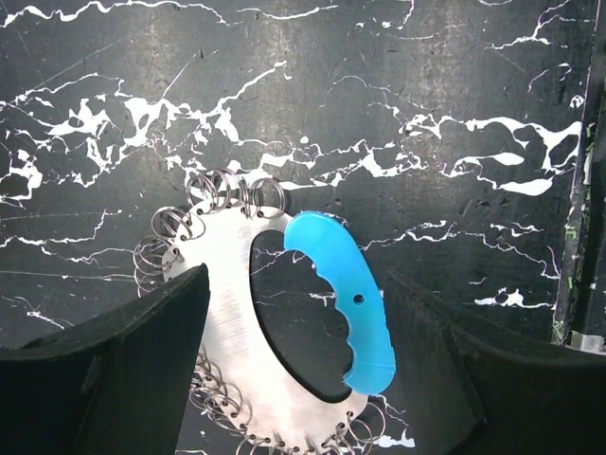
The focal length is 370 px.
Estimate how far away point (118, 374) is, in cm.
7.7
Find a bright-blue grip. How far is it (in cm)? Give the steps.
Position in the image: (346, 295)
Opposite edges: (306, 211), (385, 389)
Span in the image = sqrt((385 - 306)^2 + (389 - 211)^2) = 195 px
Real span ≈ 11.6 cm
Depth = focal length * real span / span in the image = 370 * 11.6 / 195 = 22.0 cm
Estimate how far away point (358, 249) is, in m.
0.210
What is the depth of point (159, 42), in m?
0.207
